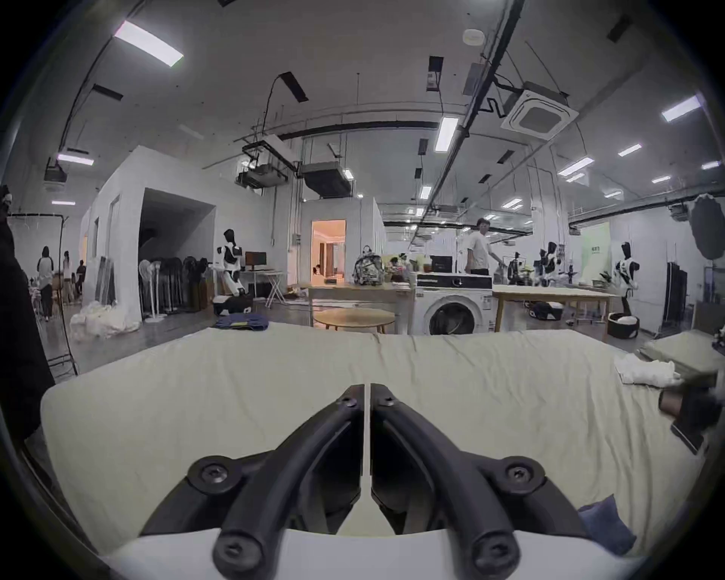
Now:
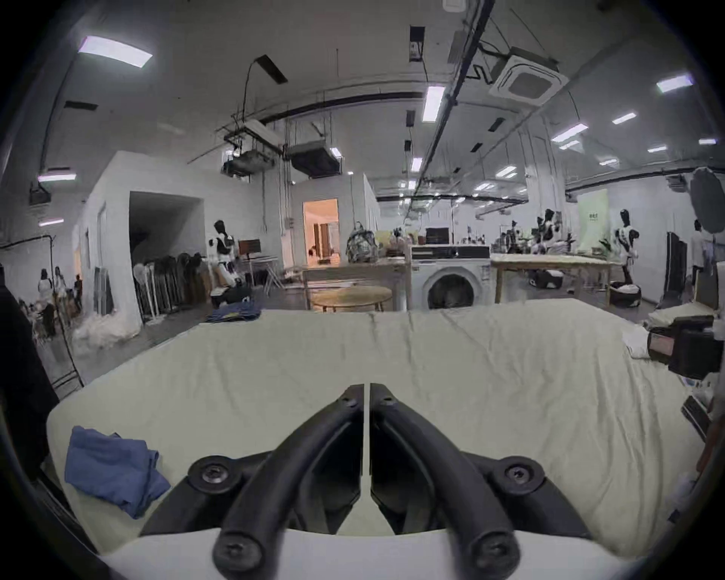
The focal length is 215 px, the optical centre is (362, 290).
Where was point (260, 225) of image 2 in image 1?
[268, 239]
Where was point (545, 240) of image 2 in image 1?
[546, 272]
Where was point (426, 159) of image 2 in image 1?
[436, 188]
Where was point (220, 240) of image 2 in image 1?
[228, 249]
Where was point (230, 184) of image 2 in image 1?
[242, 195]
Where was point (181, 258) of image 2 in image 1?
[187, 261]
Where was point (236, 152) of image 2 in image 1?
[252, 164]
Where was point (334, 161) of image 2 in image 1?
[346, 182]
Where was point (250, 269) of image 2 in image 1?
[254, 281]
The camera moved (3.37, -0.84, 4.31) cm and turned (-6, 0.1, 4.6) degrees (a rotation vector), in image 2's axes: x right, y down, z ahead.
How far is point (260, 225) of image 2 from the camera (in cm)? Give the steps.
Same point in image 1: (268, 239)
Lens distortion: too large to triangulate
Estimated depth ≈ 576.4 cm
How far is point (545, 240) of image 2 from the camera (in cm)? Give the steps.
Same point in image 1: (546, 272)
Lens distortion: too large to triangulate
Estimated depth ≈ 318.7 cm
